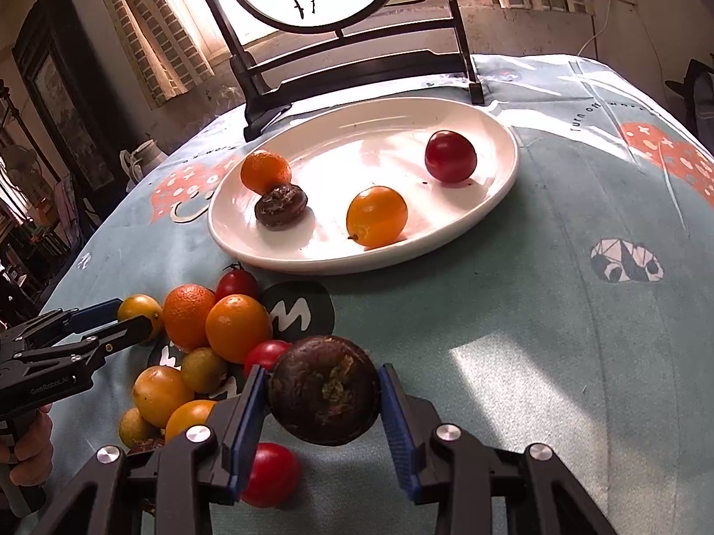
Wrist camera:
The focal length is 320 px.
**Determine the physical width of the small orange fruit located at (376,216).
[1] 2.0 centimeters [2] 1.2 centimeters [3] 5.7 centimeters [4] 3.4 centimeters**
4

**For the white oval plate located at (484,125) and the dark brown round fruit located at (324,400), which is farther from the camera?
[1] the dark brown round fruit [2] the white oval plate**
2

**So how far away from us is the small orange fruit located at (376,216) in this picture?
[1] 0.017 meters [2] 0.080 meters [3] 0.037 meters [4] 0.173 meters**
4

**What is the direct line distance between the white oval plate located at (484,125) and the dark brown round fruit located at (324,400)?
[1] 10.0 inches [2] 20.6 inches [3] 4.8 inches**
1

